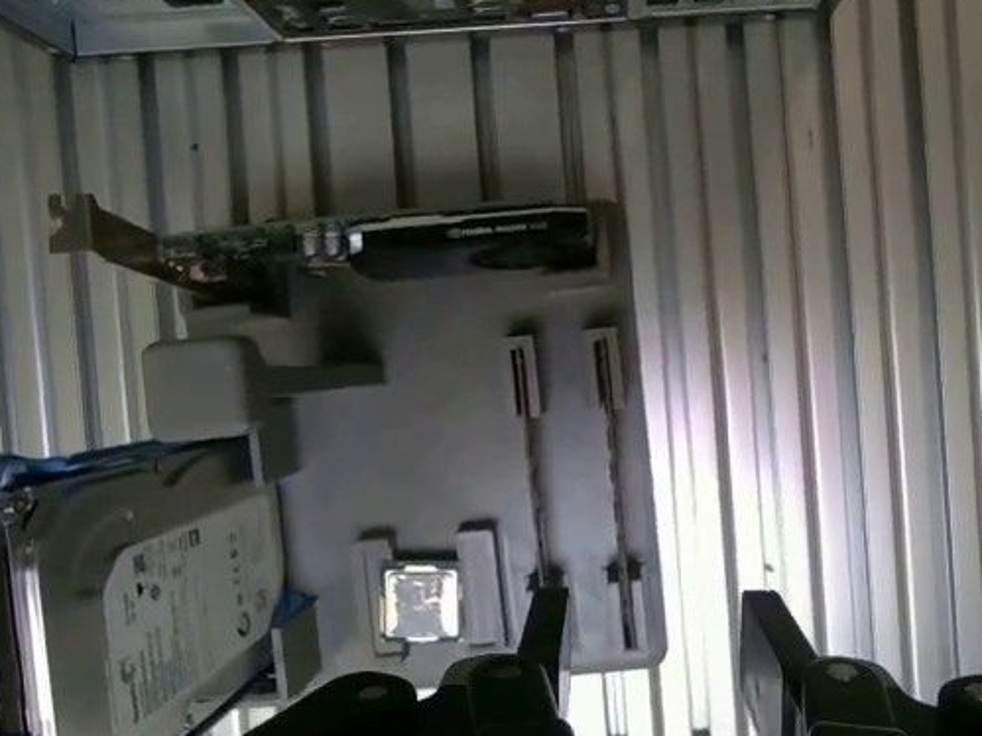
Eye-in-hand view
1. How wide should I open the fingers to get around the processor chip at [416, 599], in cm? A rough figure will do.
4
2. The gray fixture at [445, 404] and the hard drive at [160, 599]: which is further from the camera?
gray fixture
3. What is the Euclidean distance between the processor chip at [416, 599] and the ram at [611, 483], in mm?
101
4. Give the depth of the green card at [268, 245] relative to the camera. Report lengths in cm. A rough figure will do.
29
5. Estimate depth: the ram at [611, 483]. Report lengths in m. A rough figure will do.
0.35
